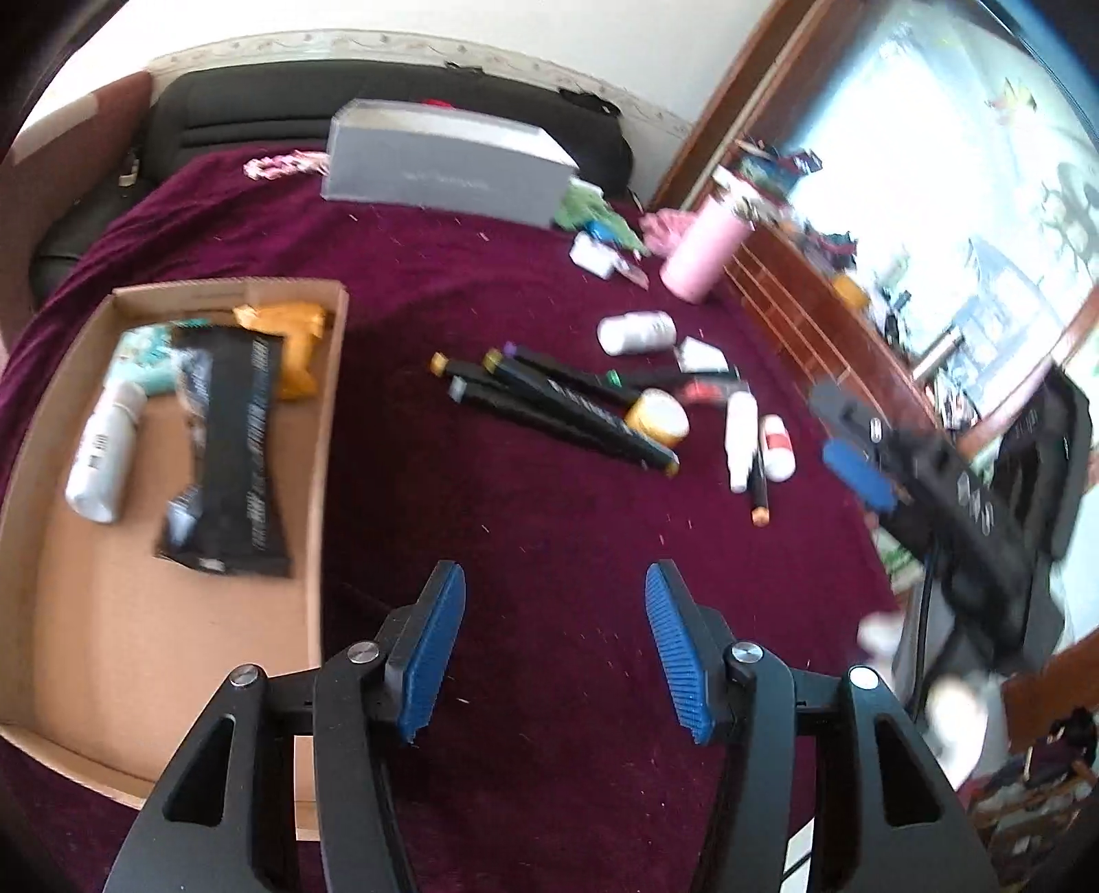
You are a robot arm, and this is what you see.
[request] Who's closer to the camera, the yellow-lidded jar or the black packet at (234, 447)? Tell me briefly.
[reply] Should be the black packet.
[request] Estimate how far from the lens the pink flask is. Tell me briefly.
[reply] The depth is 45.6 centimeters.
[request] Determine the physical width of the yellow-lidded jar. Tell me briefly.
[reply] Around 4.5 centimeters across.
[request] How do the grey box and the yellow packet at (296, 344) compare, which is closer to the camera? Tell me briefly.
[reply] The yellow packet.
